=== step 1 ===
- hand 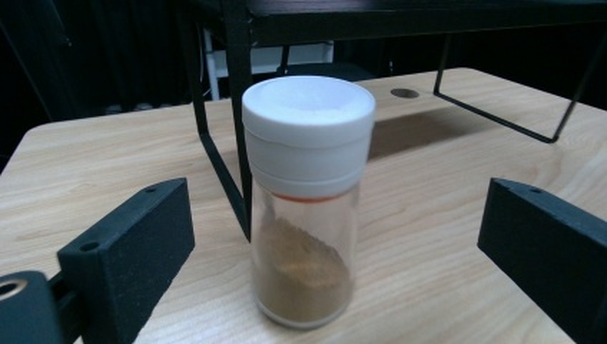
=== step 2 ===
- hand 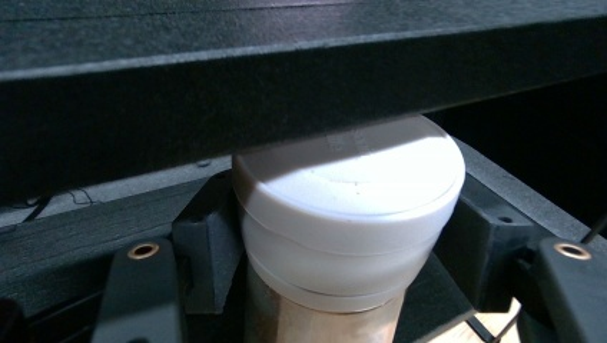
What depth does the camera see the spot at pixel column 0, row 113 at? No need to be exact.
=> 4 cm
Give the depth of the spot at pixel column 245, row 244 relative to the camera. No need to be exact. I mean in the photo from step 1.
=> 27 cm
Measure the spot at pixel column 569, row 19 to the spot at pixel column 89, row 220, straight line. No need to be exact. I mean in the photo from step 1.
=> 49 cm
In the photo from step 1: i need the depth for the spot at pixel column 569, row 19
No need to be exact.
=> 30 cm
